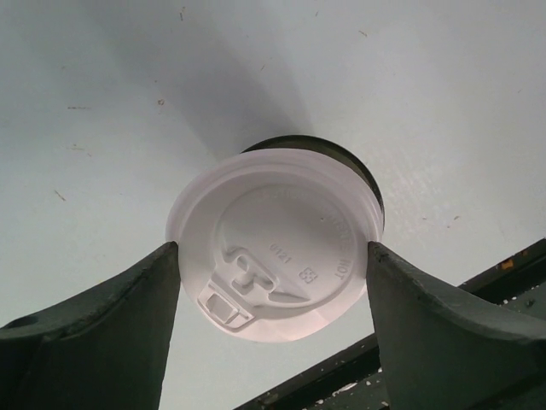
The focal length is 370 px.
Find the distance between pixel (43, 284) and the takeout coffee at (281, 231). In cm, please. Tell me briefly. The distance of pixel (43, 284) from the takeout coffee at (281, 231) is about 24.4 centimeters.
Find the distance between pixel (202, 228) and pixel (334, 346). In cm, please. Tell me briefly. The distance of pixel (202, 228) from pixel (334, 346) is about 21.1 centimeters.
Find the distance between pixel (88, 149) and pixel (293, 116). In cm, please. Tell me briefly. The distance of pixel (88, 149) from pixel (293, 116) is about 14.9 centimeters.
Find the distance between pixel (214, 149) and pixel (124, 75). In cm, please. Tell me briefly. The distance of pixel (214, 149) from pixel (124, 75) is about 7.7 centimeters.
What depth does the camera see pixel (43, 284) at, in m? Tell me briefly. The z-distance from the camera to pixel (43, 284) is 0.295 meters.
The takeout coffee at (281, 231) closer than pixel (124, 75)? Yes.
